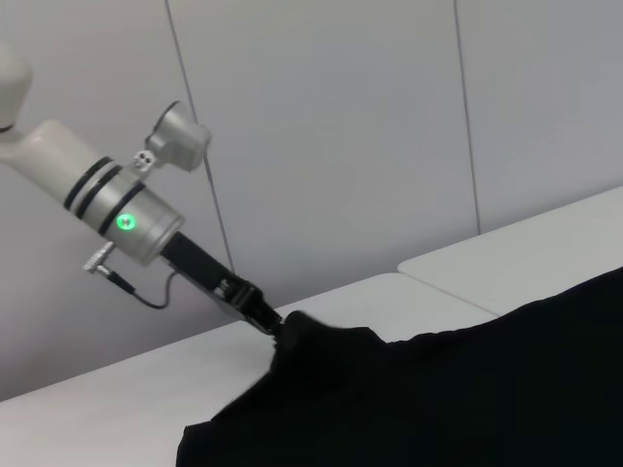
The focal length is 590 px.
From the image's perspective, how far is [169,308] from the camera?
807 mm

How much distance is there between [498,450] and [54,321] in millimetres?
571

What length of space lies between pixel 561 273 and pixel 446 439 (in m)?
0.351

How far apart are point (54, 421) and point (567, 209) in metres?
0.795

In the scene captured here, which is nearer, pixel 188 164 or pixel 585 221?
pixel 188 164

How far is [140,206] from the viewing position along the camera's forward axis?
1.620 feet

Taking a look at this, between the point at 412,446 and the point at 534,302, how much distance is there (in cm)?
27.2

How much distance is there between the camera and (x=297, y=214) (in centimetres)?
84.0

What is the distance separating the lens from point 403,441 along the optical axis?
460mm

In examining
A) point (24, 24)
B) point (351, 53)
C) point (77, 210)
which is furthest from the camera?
point (351, 53)

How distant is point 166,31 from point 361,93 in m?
0.271

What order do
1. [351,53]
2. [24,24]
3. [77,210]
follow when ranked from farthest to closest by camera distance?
[351,53] → [24,24] → [77,210]

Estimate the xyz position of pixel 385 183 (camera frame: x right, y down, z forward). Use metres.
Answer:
(0.102, -0.077, 0.878)

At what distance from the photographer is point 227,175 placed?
79.1 cm

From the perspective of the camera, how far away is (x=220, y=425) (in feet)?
1.684

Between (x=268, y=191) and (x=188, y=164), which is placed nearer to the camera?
(x=188, y=164)

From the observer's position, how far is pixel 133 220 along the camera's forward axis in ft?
1.605

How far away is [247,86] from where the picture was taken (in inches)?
30.32

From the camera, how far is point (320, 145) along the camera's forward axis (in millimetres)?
826

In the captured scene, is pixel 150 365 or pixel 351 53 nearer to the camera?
pixel 150 365

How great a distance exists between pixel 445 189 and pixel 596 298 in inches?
12.99

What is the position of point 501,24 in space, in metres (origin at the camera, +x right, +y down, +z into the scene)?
(0.271, -0.310, 0.877)

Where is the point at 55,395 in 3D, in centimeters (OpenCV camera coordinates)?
(-29.2, 17.9, 66.4)
